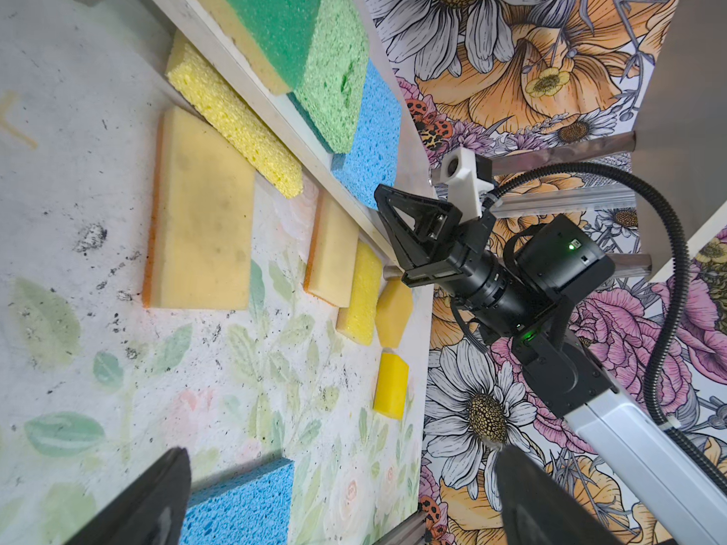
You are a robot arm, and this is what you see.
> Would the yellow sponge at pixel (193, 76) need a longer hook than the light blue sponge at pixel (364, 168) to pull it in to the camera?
no
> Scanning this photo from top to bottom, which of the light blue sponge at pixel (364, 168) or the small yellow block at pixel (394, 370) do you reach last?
the small yellow block
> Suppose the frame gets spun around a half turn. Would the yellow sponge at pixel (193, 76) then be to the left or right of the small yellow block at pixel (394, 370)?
right
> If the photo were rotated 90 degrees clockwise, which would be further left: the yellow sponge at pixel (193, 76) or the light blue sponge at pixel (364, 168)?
the light blue sponge
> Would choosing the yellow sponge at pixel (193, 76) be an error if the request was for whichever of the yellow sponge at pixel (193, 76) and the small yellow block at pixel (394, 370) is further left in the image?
no
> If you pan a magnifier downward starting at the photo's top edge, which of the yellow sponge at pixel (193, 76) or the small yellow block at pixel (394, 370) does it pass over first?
the yellow sponge
